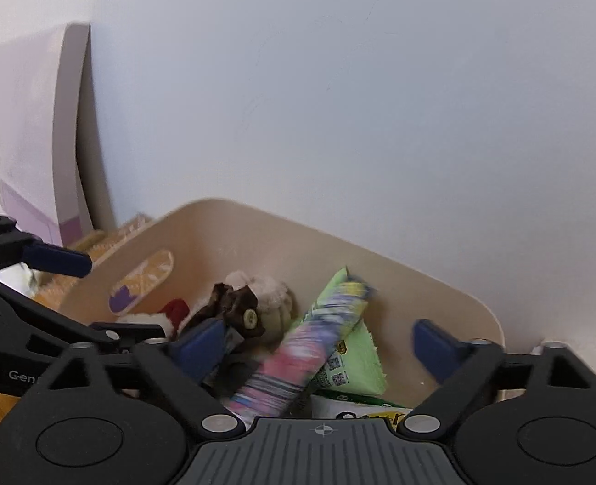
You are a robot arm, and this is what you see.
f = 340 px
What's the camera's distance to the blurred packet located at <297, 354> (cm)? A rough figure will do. 22
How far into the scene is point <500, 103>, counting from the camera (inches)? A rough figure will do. 9
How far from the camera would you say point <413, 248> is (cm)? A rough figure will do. 31
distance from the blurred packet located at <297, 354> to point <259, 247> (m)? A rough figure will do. 0.13
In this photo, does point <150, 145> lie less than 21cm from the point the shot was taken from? Nope.
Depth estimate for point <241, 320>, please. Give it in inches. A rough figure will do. 10
